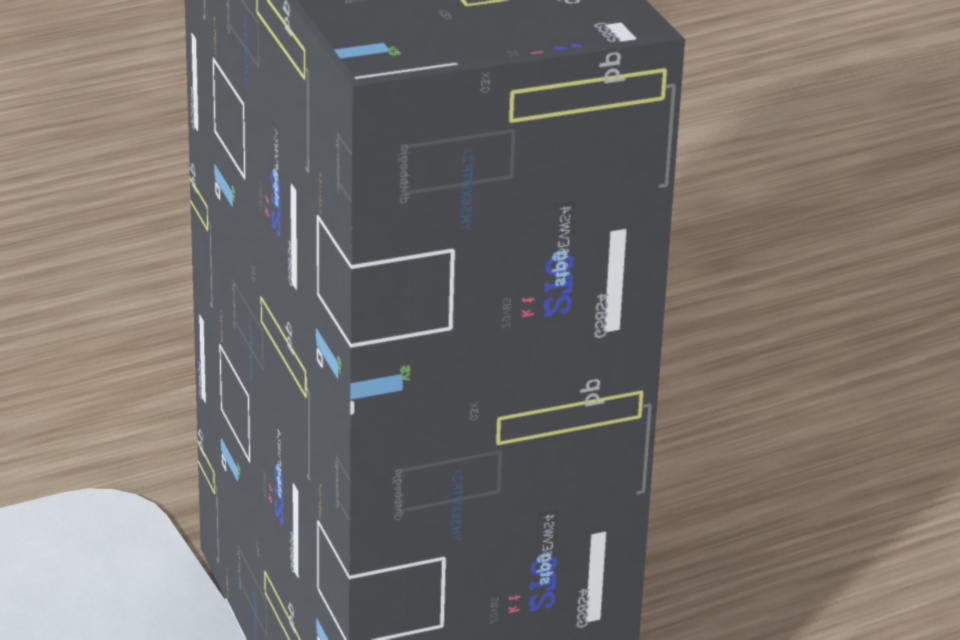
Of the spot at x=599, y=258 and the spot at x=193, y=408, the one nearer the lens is the spot at x=599, y=258.
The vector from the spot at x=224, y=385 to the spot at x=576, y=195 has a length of 11.5 cm.
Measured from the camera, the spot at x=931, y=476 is 61.4 cm away.
